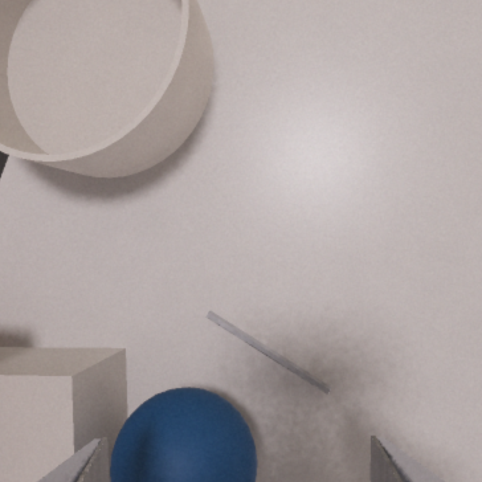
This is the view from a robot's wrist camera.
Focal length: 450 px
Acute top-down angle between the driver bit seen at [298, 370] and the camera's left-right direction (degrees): 31
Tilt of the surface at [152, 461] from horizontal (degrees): 24
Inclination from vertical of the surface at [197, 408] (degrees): 20
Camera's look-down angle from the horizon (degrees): 81
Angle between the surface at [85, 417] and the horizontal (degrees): 90
